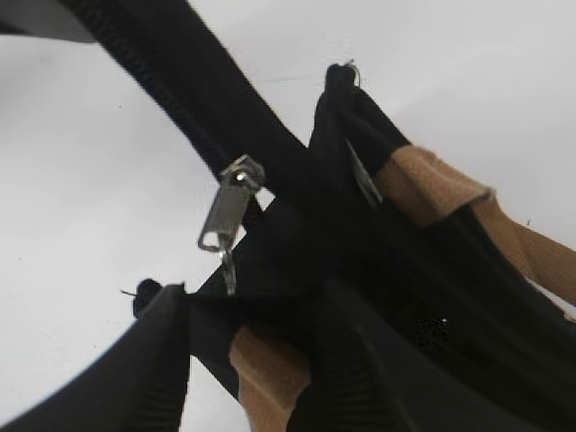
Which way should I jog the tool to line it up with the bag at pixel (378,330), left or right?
From what I can see, right.
